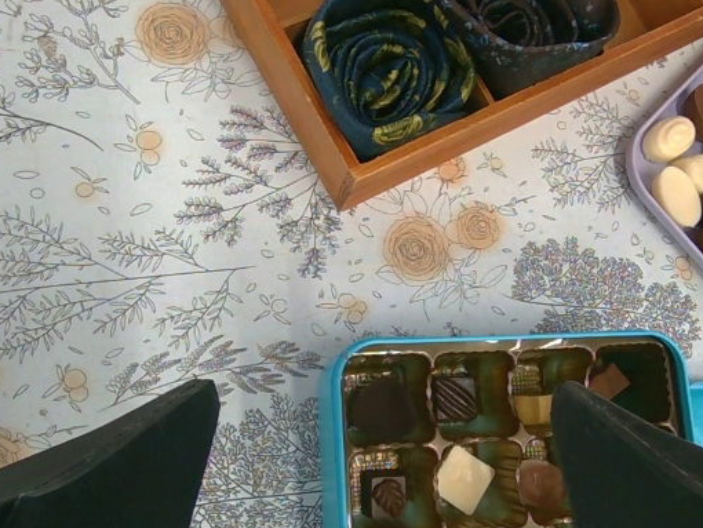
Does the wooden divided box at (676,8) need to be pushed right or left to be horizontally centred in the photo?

Left

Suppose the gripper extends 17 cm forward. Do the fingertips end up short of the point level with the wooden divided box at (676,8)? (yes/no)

Yes

